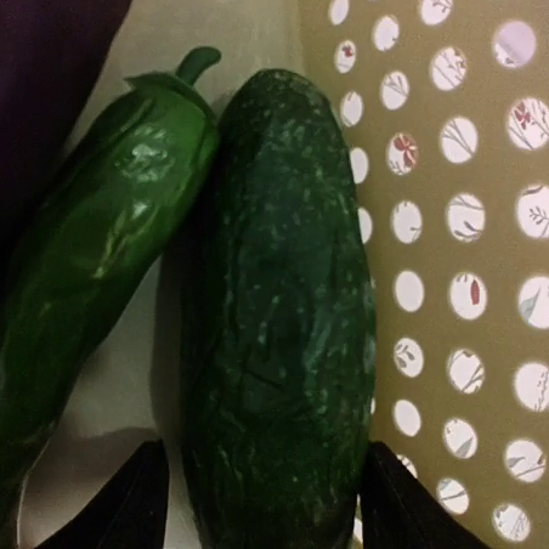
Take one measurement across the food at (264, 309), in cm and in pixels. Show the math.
Physical span ≈ 3.7 cm
Edge pixels: (184, 309), (373, 309)
Span in the image = 373 - 184 = 189 px
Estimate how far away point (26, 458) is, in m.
0.065
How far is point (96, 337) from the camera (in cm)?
7.3
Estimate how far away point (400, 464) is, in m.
0.078
